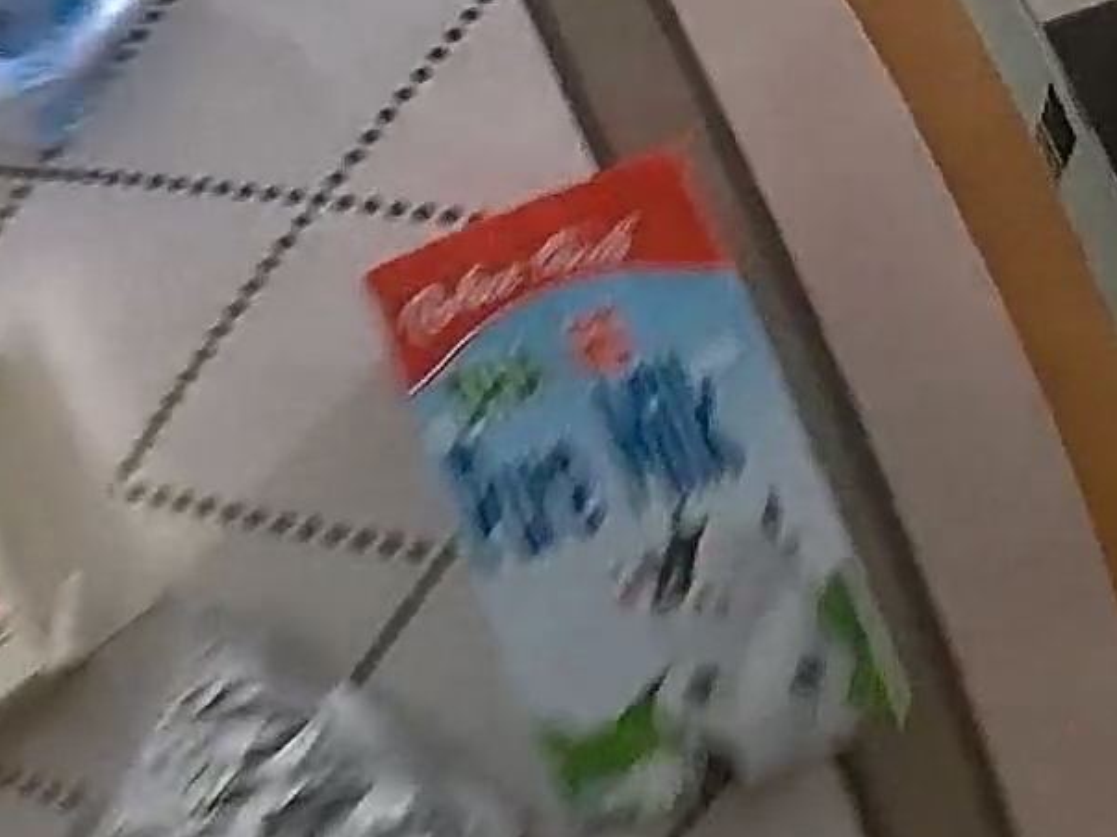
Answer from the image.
- Looking at this photo, what's the depth of the milk carton at (638, 489) (cm)? Reply in plain English.
- Along the camera's viewing axis, the milk carton at (638, 489) is 15.6 cm out.
- How wide is the milk carton at (638, 489), for grasping purposes (cm)? Reply in plain English.
- The milk carton at (638, 489) measures 5.0 cm across.
- If you measured the milk carton at (638, 489) with a tape, what would you get along its longest side (cm)? Reply in plain English.
- At its longest, the milk carton at (638, 489) measures roughly 8.8 cm.
